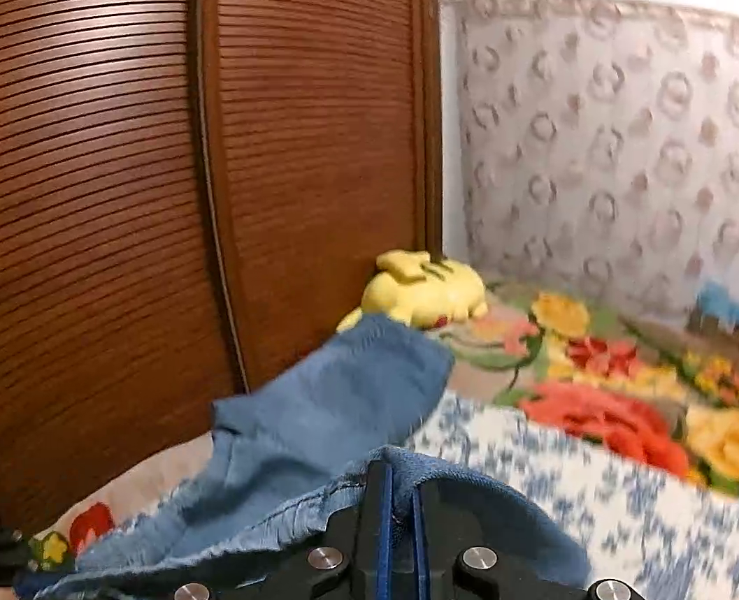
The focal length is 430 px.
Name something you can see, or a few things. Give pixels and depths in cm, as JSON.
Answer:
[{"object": "bright floral blanket", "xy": [648, 406], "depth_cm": 90.7}, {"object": "brown slatted wardrobe", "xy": [89, 168], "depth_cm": 63.9}]

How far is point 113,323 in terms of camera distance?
735mm

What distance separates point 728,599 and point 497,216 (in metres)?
2.105

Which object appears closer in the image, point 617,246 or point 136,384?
point 136,384

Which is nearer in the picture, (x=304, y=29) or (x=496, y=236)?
(x=304, y=29)

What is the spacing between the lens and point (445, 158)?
219.1cm

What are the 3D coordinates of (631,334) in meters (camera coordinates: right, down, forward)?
(0.842, 0.085, 1.228)

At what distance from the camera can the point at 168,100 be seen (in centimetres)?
71.9

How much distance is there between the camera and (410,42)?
1.165 metres

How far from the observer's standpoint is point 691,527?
0.340 m

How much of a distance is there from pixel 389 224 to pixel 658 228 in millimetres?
1281

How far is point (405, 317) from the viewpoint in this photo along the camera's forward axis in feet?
3.770

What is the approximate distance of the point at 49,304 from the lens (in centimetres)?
62.7

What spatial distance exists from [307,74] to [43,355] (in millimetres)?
822

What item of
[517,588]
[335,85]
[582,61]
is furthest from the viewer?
[582,61]

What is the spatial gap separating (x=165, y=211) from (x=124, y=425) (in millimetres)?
438

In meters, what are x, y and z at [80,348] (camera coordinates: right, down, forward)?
(-0.542, 0.069, 0.687)

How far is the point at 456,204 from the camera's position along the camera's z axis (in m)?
2.312
